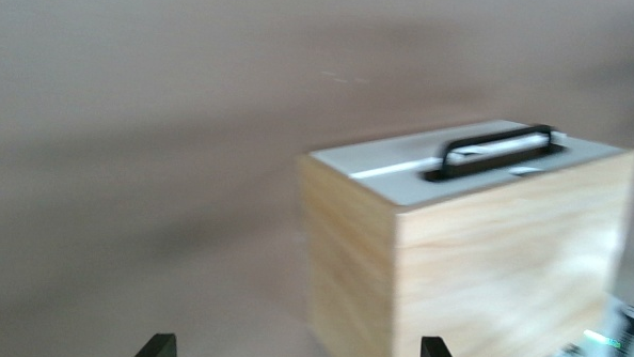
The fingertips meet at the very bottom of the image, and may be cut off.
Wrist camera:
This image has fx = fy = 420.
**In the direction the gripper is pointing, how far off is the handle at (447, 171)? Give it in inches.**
Approximately 10.3 in

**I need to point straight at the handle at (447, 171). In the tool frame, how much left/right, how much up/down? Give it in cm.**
13.2 cm right, then 5.6 cm up

